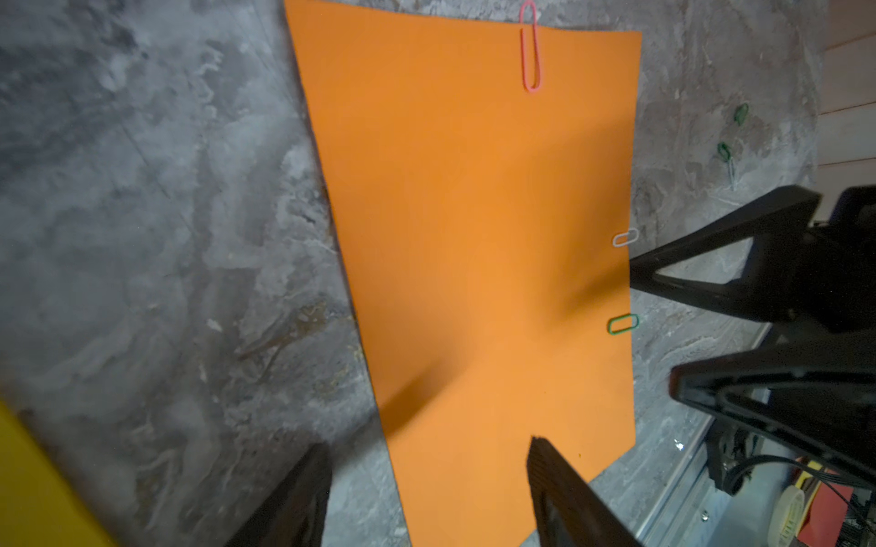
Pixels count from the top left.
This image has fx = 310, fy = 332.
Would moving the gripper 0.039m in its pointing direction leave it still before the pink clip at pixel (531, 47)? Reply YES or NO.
YES.
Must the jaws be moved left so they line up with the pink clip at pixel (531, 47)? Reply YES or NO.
NO.
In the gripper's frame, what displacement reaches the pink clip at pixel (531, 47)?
Right 0.039m, then up 0.110m, then forward 0.082m.
